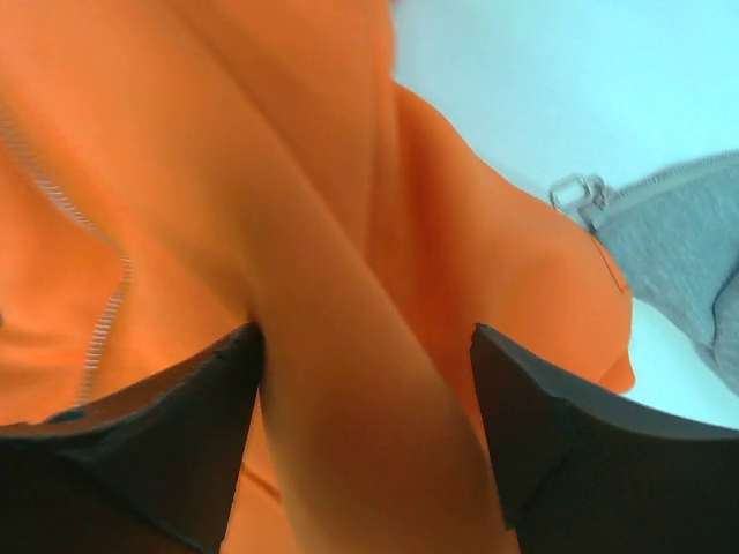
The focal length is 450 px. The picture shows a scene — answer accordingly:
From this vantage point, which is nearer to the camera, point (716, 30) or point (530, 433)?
point (530, 433)

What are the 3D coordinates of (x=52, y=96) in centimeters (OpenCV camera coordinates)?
(-10.4, -6.0, 14.6)

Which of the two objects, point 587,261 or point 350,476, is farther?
point 587,261

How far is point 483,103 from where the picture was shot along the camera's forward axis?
0.829ft

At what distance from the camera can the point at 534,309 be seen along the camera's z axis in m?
0.208

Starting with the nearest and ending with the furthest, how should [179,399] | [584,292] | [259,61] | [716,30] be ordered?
1. [179,399]
2. [259,61]
3. [584,292]
4. [716,30]

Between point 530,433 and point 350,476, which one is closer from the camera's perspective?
point 530,433

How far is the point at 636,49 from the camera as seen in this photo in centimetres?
25.9

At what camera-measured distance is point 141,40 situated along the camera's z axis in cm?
13.9

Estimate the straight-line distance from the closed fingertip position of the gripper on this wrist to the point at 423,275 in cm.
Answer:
5.6

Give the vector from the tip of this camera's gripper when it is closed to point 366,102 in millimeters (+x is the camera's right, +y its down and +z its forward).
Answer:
(0, -86, 22)

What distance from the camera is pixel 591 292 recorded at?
0.226 metres

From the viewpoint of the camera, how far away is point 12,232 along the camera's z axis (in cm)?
17.9

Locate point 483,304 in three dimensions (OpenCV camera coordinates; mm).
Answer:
(48, 10, 194)

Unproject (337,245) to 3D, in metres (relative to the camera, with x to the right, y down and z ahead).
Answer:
(-0.010, -0.011, 0.136)

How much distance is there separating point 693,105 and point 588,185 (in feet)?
0.263

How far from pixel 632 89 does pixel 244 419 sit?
0.902 feet

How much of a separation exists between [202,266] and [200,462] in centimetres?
6.8

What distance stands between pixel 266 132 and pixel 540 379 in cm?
10.8

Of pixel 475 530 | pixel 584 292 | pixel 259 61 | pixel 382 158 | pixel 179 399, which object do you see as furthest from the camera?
pixel 584 292

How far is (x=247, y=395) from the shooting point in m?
0.131

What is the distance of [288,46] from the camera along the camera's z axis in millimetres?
158

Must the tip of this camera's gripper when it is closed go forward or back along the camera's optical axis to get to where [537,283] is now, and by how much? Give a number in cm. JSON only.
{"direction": "forward", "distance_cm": 6.1}

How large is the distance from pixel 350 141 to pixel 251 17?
0.174 feet

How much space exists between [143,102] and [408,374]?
0.383 feet

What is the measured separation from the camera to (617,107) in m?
0.259

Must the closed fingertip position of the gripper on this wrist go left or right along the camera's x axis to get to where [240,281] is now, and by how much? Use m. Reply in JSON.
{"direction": "left", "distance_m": 0.039}
